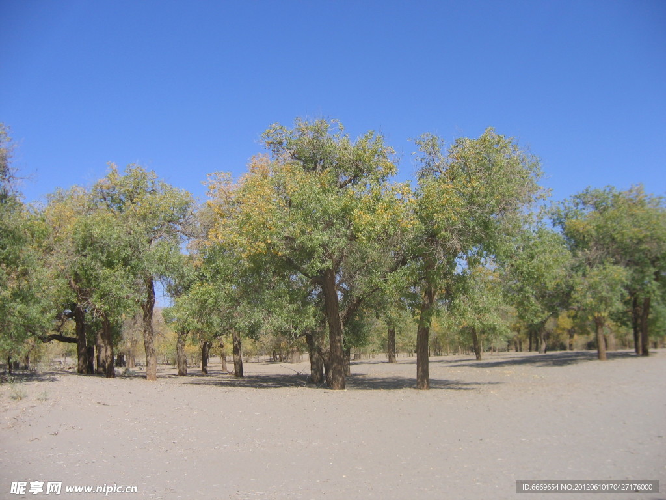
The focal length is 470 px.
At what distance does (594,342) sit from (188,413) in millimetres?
65011

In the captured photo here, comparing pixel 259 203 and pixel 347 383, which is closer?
pixel 259 203

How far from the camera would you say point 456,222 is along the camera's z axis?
1498 cm

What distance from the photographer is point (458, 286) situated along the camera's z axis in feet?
52.6

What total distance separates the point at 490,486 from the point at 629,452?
9.86 ft

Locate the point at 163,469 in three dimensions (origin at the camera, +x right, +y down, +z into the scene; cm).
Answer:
(-262, 339, 722)

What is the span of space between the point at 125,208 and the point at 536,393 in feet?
63.4

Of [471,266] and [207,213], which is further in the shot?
[207,213]

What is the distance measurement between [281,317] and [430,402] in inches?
221

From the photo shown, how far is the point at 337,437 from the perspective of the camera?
952 cm

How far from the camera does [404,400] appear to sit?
14.9m

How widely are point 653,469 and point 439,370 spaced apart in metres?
26.2

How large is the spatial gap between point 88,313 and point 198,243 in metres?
6.04

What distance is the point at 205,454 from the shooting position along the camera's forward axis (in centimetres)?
816

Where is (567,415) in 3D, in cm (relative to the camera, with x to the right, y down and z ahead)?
(561, 396, 1117)

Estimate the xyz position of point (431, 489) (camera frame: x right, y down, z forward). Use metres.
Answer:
(1.32, 3.21, 6.25)

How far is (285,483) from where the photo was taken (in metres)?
6.63

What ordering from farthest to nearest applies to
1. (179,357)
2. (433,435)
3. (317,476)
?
(179,357) → (433,435) → (317,476)

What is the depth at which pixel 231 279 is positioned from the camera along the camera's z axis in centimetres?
1811

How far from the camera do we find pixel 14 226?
582 inches

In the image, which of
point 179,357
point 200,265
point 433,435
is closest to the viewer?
point 433,435

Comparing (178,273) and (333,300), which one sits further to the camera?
(178,273)

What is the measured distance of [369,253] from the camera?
16.1m
